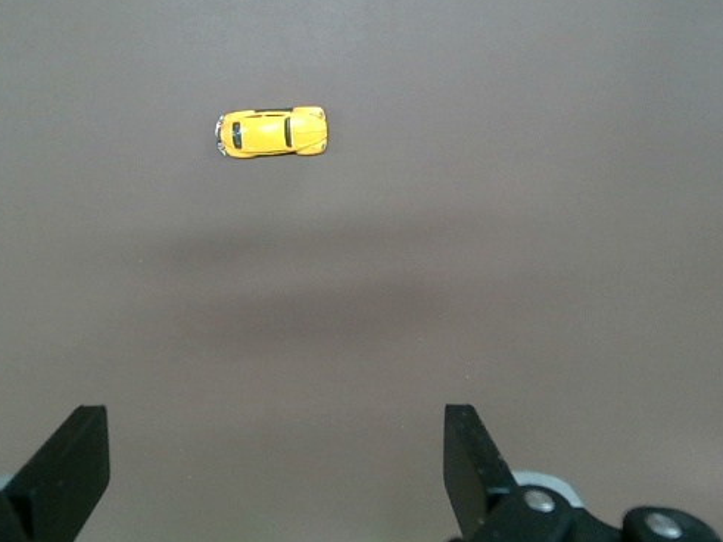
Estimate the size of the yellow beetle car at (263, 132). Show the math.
Actual size ~ 11.1 cm
Edges: (215, 135), (327, 130)
Size in the image = sqrt((327 - 215)**2 + (135 - 130)**2) = 112 px
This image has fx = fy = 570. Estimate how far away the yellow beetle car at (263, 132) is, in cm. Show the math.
Distance = focal length * actual size / size in the image = 570 * 11.1 / 112 = 56.5 cm
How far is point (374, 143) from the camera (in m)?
0.586
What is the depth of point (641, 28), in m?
0.566
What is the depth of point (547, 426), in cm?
63.9
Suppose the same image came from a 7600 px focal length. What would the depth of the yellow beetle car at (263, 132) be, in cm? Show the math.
Distance = focal length * actual size / size in the image = 7600 * 11.1 / 112 = 753.2 cm
